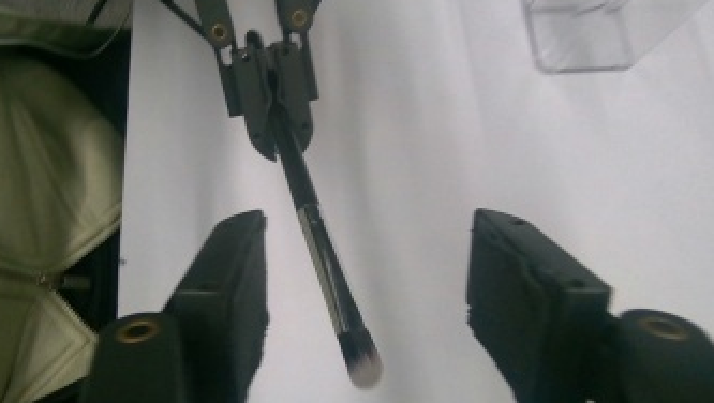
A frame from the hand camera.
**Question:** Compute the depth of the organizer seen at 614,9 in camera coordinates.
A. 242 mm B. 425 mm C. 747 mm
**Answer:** A.

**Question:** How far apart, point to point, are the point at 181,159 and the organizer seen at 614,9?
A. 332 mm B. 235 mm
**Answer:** B.

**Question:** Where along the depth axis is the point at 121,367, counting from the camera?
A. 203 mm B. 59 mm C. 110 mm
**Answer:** B.

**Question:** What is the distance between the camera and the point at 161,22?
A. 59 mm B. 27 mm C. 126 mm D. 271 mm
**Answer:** D.

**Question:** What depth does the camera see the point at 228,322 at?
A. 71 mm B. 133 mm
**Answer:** A.

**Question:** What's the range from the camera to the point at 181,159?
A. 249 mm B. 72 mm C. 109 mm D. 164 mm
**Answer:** A.

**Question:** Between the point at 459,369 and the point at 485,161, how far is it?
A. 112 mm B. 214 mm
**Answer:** A.

